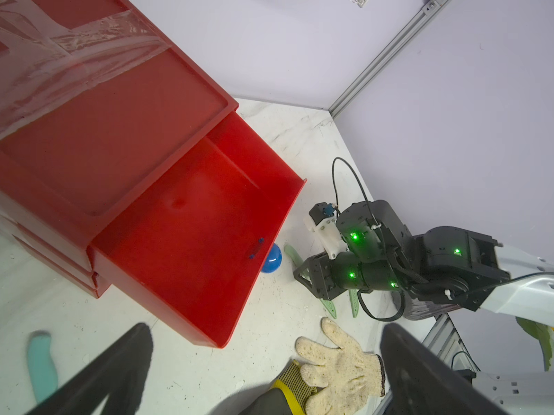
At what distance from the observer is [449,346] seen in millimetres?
674

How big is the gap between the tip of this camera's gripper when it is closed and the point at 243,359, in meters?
0.318

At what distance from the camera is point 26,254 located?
269 mm

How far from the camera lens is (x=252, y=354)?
37.1 centimetres

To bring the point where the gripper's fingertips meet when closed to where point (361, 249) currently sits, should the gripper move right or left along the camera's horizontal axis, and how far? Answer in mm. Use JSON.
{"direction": "right", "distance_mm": 114}

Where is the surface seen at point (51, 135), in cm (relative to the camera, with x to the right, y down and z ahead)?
(-14.0, -4.2, 13.9)

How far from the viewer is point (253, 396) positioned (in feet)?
1.140

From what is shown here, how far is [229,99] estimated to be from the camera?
0.237 meters

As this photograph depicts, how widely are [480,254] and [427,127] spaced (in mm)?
532

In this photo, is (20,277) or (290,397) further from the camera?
(290,397)

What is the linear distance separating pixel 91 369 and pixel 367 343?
0.559 meters

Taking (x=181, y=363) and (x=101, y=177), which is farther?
(x=181, y=363)

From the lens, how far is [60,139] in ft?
0.464

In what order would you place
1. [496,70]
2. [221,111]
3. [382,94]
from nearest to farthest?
[221,111] → [496,70] → [382,94]

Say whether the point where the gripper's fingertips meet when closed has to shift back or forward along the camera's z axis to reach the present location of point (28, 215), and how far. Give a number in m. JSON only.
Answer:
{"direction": "forward", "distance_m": 0.035}

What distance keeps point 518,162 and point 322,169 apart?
450 mm

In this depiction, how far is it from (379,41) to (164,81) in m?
0.713

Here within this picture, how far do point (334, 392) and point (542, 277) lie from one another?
0.334m

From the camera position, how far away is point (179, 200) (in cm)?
24.5

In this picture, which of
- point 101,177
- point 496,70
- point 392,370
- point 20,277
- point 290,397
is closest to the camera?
point 392,370

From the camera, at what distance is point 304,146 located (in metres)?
0.674

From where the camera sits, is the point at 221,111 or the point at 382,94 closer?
the point at 221,111

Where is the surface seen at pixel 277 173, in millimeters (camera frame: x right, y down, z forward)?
(0, -40, 284)

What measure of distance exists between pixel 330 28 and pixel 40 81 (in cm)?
61.1

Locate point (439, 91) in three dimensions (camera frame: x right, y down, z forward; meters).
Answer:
(0.447, -0.300, 0.654)

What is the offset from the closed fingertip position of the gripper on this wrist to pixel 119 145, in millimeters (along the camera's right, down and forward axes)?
(-108, -91, 65)

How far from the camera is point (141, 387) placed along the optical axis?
8.7 cm
